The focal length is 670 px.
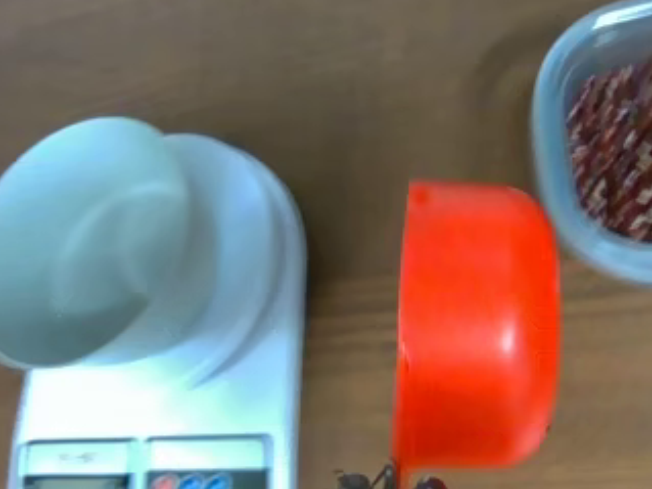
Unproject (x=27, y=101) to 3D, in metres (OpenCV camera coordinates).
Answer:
(-0.208, -0.100, 0.497)

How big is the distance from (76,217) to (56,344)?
0.07 meters

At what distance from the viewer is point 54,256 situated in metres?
0.36

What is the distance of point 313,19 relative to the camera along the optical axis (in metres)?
0.42

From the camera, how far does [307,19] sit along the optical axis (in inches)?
16.71

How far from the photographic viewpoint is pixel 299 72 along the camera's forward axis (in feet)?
1.34

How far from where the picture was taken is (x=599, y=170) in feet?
0.84

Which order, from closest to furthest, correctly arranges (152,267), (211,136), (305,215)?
(152,267)
(305,215)
(211,136)

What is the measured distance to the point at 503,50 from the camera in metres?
0.36

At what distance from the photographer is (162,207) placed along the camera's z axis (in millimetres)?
352

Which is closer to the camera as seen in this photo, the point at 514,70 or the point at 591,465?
the point at 591,465

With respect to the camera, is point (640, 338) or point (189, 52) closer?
point (640, 338)

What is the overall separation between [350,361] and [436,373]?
0.24m

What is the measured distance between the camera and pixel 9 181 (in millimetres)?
337

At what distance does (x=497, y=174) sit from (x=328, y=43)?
0.470 ft

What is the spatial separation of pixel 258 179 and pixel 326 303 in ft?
0.24

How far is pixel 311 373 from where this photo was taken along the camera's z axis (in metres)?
0.33

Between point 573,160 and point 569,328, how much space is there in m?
0.08

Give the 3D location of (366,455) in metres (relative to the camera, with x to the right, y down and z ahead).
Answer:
(0.020, 0.098, 0.307)

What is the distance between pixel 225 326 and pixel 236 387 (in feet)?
0.10

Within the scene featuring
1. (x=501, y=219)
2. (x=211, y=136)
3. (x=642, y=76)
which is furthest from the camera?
(x=211, y=136)

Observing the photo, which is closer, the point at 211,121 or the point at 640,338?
the point at 640,338

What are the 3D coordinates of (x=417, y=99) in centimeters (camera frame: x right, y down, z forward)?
(5.2, -8.1, 37.0)
